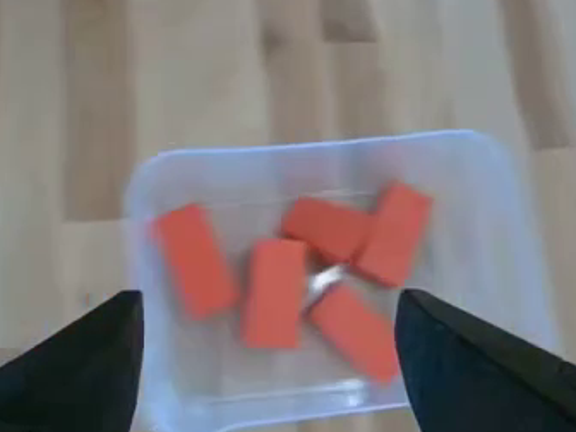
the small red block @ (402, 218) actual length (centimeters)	6
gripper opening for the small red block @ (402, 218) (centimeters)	3
